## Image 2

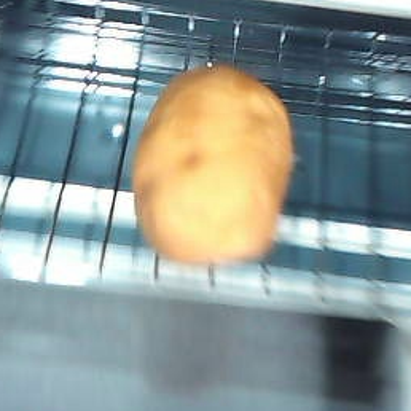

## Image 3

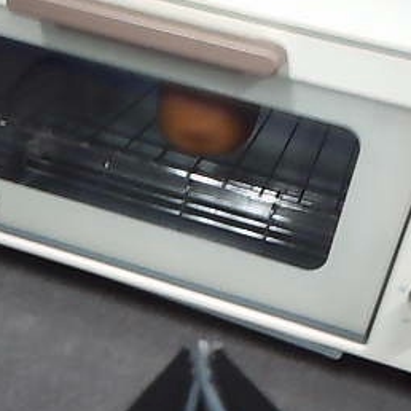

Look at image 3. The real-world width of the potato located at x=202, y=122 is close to 3 cm.
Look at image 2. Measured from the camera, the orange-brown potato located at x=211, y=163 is 26 cm away.
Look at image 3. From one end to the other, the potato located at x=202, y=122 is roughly 5 cm.
